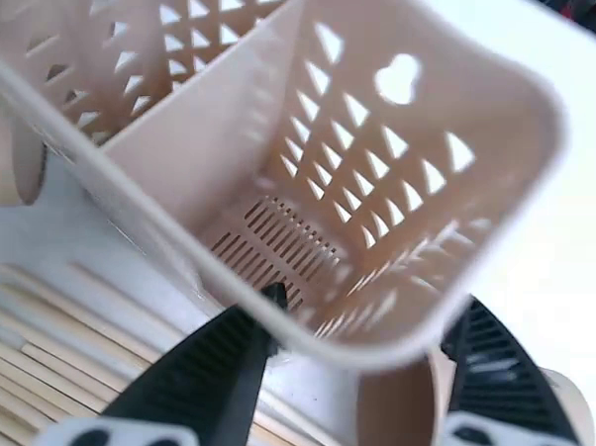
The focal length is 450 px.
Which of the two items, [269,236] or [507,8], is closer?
[269,236]

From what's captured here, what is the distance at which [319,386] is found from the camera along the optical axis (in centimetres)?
23.9

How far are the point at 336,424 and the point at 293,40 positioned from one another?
7.35 inches

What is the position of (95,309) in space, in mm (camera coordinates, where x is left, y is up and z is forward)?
(101, -43, 225)

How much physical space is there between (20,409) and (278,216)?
0.15 meters

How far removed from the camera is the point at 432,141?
0.527ft

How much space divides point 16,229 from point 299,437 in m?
0.18

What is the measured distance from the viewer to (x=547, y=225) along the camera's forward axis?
0.955 ft

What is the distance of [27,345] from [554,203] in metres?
0.31

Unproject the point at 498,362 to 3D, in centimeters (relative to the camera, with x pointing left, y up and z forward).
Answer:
(-4.2, -2.9, 9.5)

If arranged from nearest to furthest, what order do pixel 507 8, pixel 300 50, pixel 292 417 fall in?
1. pixel 300 50
2. pixel 292 417
3. pixel 507 8

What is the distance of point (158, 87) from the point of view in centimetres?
21.1

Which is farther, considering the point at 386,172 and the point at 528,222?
the point at 528,222

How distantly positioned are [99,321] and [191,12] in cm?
15.1

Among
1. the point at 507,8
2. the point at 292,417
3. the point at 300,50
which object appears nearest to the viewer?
the point at 300,50

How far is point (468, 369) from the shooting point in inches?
3.65

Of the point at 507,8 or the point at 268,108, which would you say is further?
the point at 507,8

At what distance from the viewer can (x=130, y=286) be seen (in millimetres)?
232

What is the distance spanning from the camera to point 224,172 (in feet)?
0.71

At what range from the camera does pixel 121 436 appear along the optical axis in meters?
0.07

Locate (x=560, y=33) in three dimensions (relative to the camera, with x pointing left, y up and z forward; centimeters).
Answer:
(-19.5, 14.1, 33.4)

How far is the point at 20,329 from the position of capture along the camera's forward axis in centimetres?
21.1

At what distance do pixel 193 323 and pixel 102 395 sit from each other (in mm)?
52
